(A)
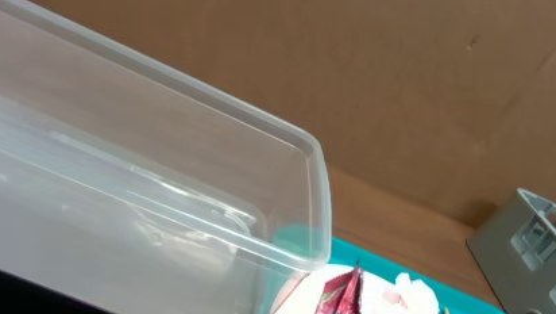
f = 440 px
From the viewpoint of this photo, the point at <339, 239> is 43.5 cm away.
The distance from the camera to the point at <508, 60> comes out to 56.7 cm.
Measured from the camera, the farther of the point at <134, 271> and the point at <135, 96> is the point at <135, 96>.
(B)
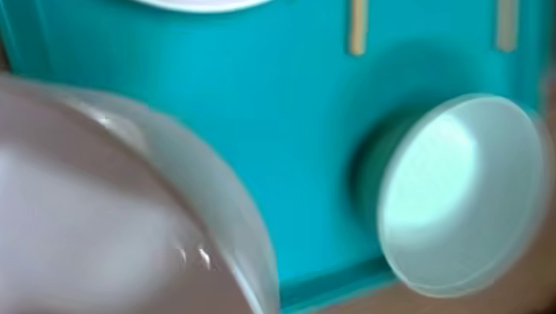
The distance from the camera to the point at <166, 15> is 22.1 cm.
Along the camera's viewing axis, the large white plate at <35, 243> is 13.6 cm out.
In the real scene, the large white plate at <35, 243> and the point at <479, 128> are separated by 25.2 cm, point to point.
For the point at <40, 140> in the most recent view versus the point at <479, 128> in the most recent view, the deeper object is the point at <479, 128> in the most recent view.
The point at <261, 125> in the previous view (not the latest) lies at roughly 37.4 cm from the camera.
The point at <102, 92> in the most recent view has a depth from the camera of 21.2 cm.
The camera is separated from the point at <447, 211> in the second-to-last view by 66.8 cm.
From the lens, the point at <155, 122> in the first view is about 38.5 cm away.
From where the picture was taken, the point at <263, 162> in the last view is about 25.5 cm away.
